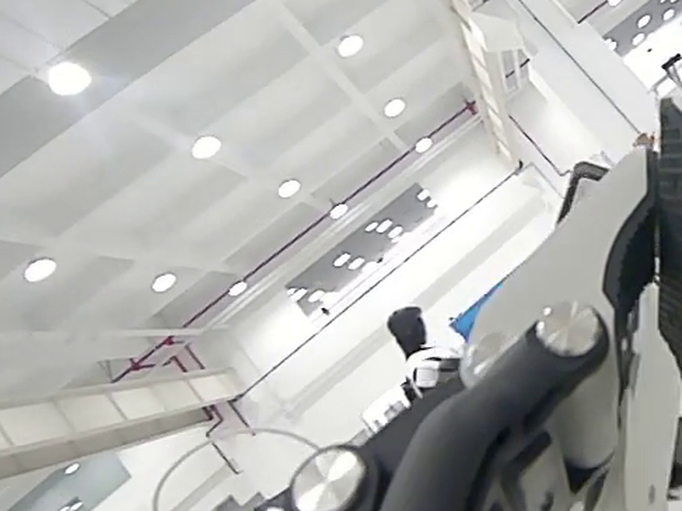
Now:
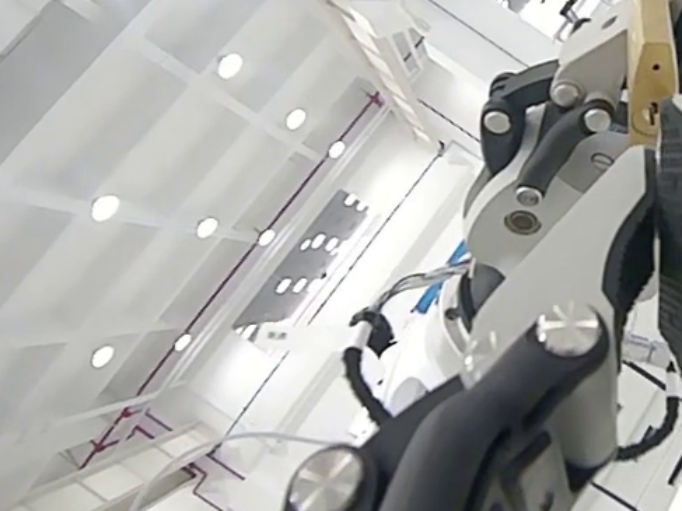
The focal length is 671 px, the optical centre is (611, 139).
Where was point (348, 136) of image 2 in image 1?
[436, 135]
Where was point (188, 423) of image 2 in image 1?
[220, 366]
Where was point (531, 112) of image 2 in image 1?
moved
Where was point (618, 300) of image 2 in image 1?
on the gripper
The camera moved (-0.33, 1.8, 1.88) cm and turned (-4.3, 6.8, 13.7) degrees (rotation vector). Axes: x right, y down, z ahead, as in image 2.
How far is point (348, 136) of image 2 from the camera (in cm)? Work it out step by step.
Match in image 1: (436, 135)
Lens distortion: small
Without the rotation = (436, 135) rotated by (4.3, -6.8, -13.7) degrees = (346, 137)
Parallax in x = 346 - 348 = -2 px, too small to triangulate
Depth by eye ≈ 611.6 cm
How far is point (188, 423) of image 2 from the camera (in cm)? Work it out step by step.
Match in image 1: (220, 366)
Lens distortion: too large to triangulate
Depth by eye ≈ 564.0 cm
